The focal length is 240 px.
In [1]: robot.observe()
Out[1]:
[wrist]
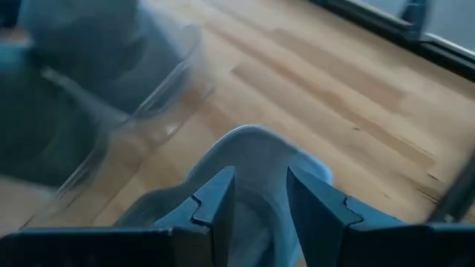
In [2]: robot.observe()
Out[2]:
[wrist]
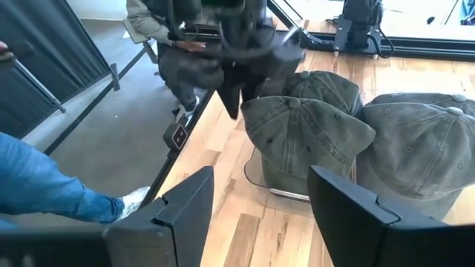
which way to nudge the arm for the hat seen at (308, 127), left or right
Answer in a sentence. I'd say right.
